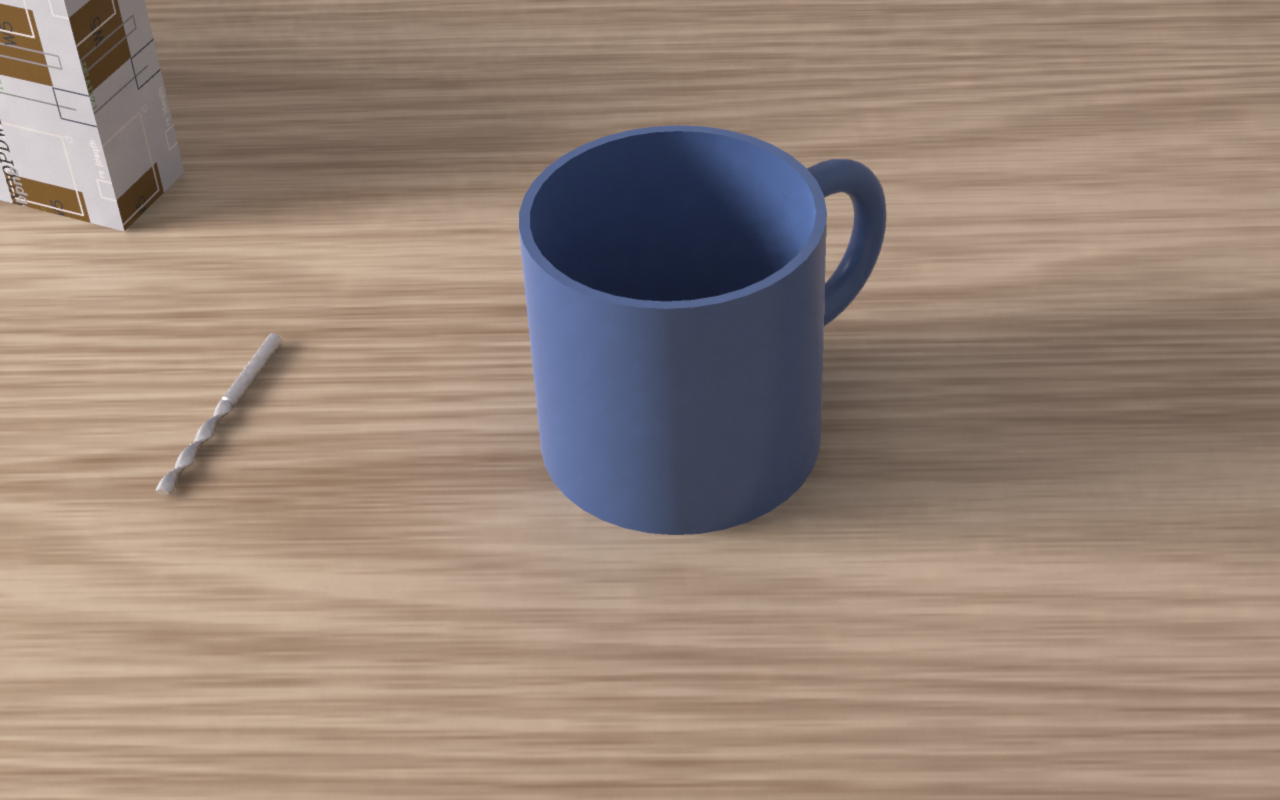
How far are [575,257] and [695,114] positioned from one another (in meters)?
0.159

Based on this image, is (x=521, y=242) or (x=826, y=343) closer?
(x=521, y=242)

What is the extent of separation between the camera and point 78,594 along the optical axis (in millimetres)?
567

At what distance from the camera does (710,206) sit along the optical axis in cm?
59.6

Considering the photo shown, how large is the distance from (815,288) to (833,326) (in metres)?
0.096

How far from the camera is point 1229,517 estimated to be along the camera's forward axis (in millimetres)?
571

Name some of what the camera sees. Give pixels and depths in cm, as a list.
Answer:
- mug [687,371]: 53.4 cm

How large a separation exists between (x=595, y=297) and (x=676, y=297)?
0.326 feet

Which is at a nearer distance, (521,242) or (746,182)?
(521,242)

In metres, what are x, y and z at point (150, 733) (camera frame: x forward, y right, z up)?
(0.528, -0.128, -0.087)

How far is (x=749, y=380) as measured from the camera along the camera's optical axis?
54.2 centimetres

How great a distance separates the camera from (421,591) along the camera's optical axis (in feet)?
1.845

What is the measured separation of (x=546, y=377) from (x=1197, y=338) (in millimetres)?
212

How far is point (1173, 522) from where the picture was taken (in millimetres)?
571

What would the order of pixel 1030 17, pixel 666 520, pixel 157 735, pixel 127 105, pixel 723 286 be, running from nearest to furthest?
pixel 157 735
pixel 666 520
pixel 723 286
pixel 127 105
pixel 1030 17

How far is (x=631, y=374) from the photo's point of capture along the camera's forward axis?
1.762ft

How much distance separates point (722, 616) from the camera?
551 mm

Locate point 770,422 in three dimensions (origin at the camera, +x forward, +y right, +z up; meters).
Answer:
(0.557, 0.036, -0.006)
